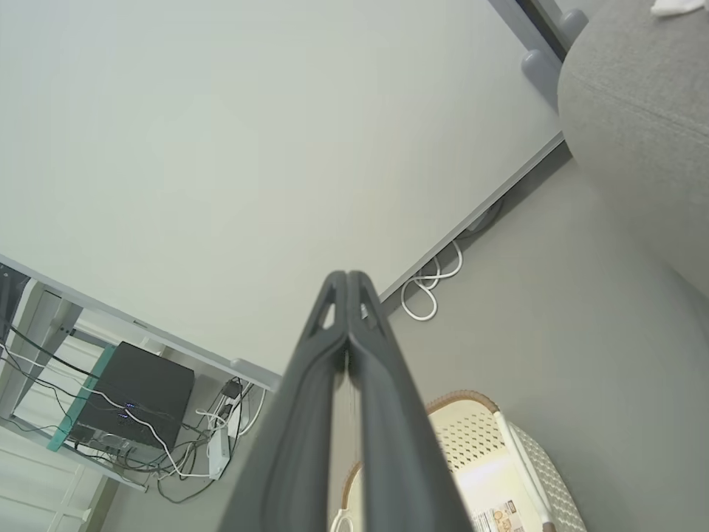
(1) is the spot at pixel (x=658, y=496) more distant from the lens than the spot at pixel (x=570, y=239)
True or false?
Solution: false
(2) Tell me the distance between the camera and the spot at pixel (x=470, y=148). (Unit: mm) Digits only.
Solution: 684
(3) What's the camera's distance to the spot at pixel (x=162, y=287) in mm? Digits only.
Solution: 815
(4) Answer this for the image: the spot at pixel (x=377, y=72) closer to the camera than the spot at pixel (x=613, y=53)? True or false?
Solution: false
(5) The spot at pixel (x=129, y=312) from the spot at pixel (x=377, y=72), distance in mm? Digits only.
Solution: 767
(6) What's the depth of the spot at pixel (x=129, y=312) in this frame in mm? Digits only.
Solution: 852
